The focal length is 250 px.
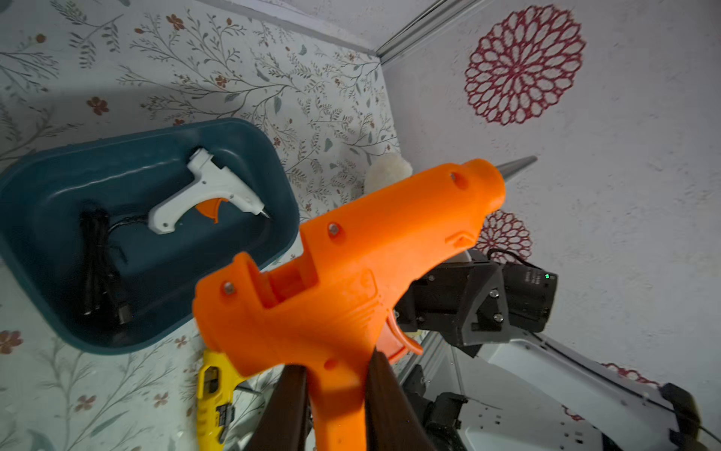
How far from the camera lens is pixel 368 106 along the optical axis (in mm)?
569

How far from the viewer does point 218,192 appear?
30.8 cm

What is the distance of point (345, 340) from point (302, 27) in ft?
1.71

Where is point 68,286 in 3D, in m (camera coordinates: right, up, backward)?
(-0.243, -0.052, -0.223)

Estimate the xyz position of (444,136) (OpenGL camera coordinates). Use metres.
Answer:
(0.272, 0.220, -0.674)

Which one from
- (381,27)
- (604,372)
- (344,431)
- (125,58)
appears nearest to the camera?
(344,431)

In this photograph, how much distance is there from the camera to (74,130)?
0.784ft

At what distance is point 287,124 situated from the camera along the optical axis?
0.41 metres

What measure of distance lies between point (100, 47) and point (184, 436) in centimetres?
39.8

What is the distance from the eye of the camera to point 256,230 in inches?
13.91

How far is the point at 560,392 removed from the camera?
30.6 cm

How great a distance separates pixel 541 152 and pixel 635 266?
0.27 m

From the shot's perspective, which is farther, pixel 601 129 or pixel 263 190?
pixel 601 129

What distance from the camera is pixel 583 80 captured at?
48.5cm

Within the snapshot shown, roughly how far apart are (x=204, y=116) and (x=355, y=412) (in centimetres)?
35.0

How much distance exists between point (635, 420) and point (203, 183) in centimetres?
53.5

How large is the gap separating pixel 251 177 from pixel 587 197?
656 mm

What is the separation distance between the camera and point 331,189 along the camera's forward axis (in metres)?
0.47

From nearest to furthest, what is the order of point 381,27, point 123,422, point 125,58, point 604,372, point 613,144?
point 123,422 → point 125,58 → point 604,372 → point 613,144 → point 381,27

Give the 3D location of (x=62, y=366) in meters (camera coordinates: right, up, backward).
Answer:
(-0.246, -0.118, -0.221)

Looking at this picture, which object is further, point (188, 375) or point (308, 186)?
point (308, 186)

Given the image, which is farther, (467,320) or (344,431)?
(467,320)

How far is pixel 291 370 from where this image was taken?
0.08 m
